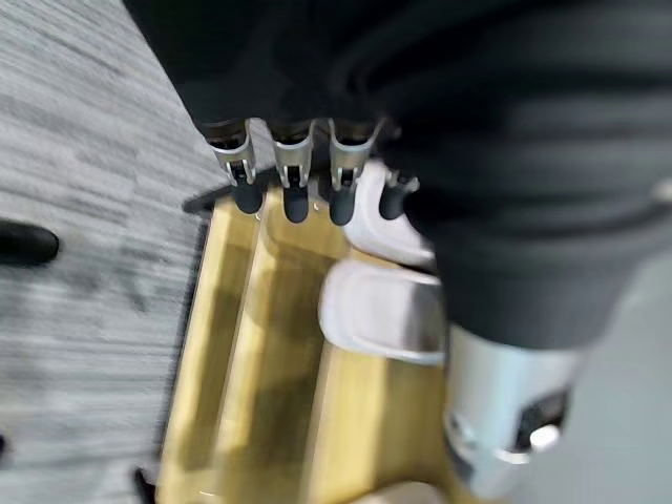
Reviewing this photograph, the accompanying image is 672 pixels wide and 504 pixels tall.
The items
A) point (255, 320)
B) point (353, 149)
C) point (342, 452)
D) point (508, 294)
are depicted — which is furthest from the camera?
point (255, 320)

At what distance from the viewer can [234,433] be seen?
45.9cm

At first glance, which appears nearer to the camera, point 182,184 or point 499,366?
point 499,366

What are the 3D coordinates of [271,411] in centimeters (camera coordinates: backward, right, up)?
(-49.2, -10.8, -20.8)

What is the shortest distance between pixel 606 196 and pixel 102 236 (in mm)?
708

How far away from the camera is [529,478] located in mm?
366

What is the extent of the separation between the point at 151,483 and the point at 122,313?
0.301 m

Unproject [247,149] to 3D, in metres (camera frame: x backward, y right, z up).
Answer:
(-0.134, -0.039, 0.050)

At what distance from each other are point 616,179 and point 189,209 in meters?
0.728

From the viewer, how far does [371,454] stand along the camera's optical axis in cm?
37.1

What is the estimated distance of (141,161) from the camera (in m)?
0.615

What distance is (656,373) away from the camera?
1.026 feet

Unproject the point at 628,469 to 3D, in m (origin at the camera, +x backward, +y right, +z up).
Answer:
(-0.312, 0.274, -0.190)

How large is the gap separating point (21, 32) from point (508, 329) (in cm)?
77.8

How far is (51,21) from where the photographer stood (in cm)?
51.4

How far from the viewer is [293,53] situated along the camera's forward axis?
0.064 meters

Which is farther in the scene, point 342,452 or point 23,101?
point 23,101

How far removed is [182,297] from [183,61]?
0.686 meters

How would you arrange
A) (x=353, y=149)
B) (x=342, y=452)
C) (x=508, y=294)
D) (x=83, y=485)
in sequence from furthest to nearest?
(x=83, y=485) → (x=342, y=452) → (x=353, y=149) → (x=508, y=294)

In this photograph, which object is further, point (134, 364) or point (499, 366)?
point (134, 364)

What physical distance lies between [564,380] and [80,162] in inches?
28.31

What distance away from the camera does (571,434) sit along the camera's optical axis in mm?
348

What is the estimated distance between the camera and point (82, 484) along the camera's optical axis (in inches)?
22.87
